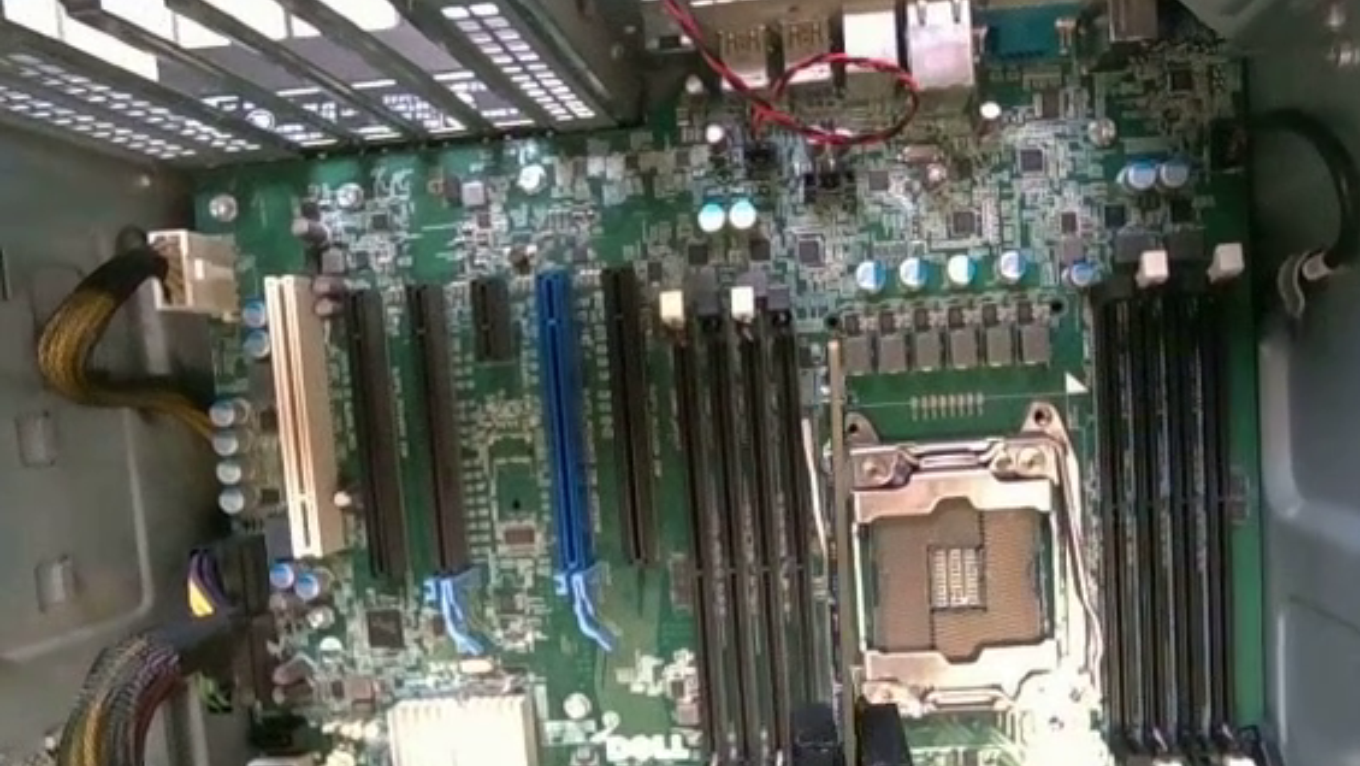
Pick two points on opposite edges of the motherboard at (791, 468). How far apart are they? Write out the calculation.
Real span ≈ 31.5 cm
Edges: (223, 497), (1255, 446)
Apparent span = √((1255 − 223)² + (497 − 446)²) = 1033 px
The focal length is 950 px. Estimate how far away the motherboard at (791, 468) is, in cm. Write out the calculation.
Depth = focal length × real span / apparent span = 950 × 31.5 / 1033 = 29.0 cm
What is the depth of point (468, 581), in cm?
29.8
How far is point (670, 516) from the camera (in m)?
0.293
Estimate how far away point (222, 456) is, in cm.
30.7
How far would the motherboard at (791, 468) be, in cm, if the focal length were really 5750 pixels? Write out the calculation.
Depth = focal length × real span / apparent span = 5750 × 31.5 / 1033 = 175.3 cm
